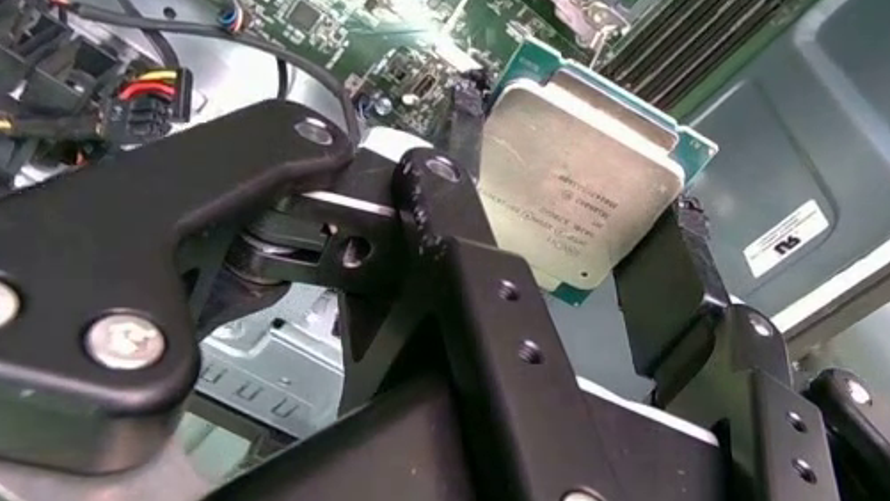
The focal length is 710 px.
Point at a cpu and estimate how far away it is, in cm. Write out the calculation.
Pixel: (572, 169)
Edges: (483, 126), (648, 228)
Size in pixels = sqrt((648 - 483)^2 + (228 - 126)^2) = 194 px
Real size ≈ 4.1 cm
Distance = focal length * real size / size in pixels = 710 * 4.1 / 194 = 15.0 cm
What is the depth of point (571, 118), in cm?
13.9
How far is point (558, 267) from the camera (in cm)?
15.8
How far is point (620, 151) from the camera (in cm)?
14.1
